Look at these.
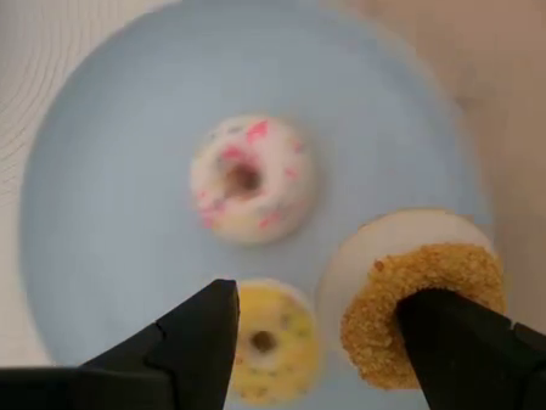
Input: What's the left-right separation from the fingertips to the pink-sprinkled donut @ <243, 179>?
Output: left 0.025 m
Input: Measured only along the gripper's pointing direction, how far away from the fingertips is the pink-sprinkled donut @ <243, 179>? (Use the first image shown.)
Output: about 0.050 m
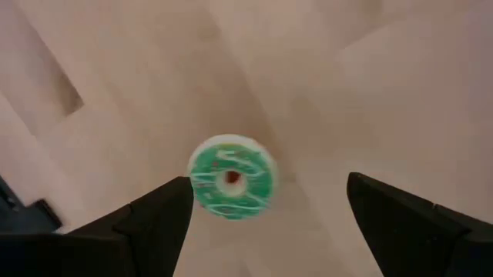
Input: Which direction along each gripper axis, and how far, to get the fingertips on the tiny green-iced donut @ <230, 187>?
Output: left 0.020 m, down 0.021 m, forward 0.030 m
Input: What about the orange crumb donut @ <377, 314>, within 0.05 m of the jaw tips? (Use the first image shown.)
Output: yes
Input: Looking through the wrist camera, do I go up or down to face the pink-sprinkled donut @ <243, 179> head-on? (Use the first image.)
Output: up
